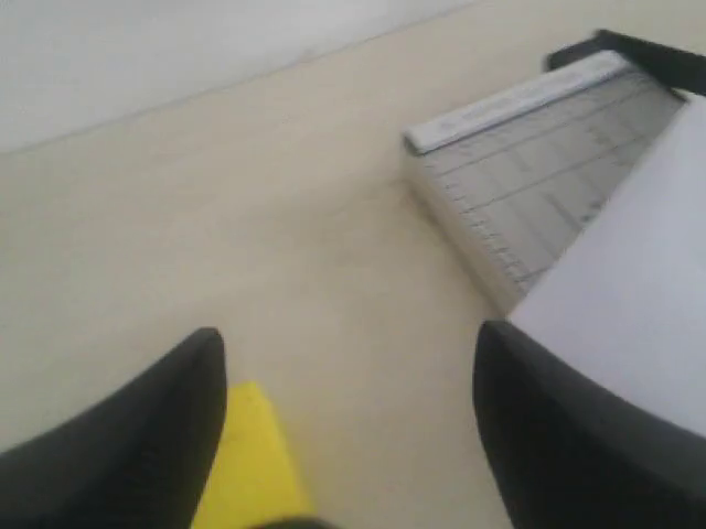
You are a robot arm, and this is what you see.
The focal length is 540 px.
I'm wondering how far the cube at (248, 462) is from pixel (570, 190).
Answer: 23.4 cm
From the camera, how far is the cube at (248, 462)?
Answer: 22.6 cm
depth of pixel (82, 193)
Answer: 38.5 cm
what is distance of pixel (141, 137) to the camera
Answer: 41.4 cm
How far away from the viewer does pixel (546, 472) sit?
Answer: 8.2 cm
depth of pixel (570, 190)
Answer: 32.5 cm
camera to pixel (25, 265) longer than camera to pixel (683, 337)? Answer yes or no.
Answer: yes
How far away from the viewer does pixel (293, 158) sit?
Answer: 39.5 cm
